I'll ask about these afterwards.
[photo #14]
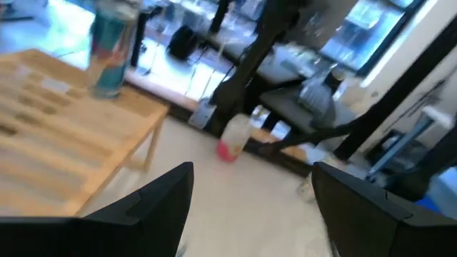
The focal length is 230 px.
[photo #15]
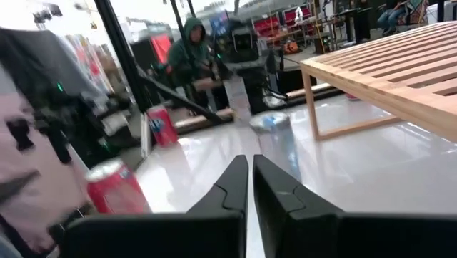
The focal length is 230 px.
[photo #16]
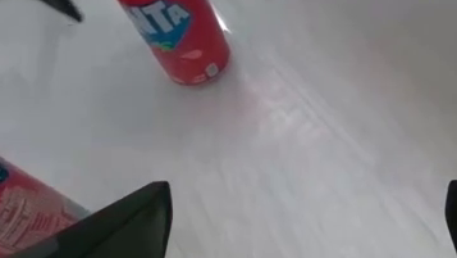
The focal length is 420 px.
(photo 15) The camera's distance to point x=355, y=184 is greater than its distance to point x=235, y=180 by 0.26 m.
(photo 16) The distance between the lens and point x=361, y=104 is 0.34 m.
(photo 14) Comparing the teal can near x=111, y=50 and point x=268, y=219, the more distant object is point x=268, y=219.
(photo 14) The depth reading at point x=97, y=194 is 0.25 m.
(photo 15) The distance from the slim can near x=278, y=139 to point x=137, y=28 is 3.33 m.
